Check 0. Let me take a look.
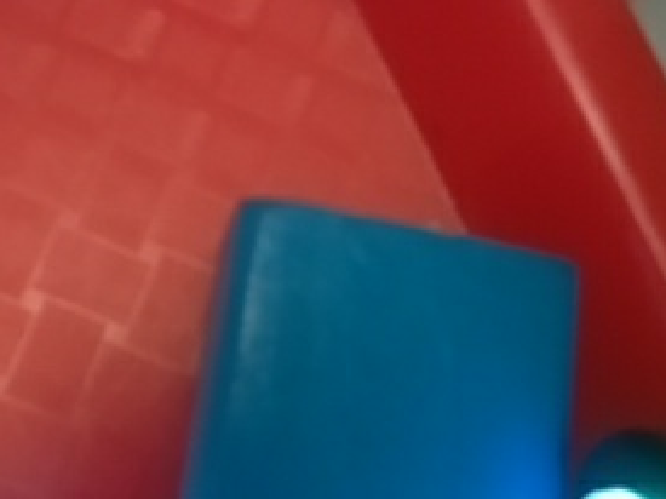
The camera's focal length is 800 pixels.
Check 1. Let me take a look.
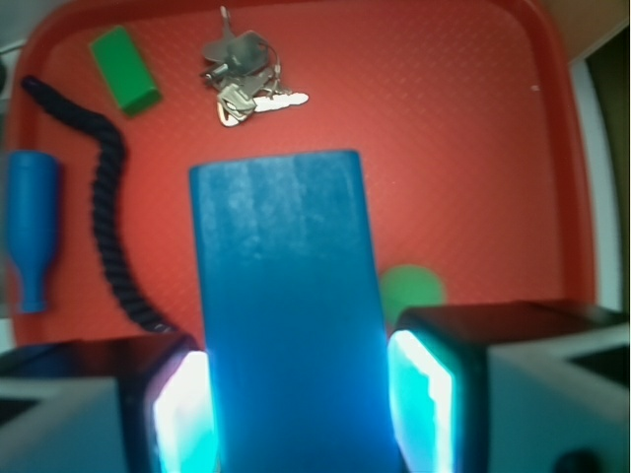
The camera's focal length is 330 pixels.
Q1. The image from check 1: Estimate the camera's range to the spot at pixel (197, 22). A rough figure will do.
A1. Depth: 228 mm.

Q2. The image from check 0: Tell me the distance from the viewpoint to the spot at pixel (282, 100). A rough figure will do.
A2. Around 101 mm.

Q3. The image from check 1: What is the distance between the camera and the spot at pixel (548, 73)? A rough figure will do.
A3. The spot at pixel (548, 73) sits about 216 mm away.

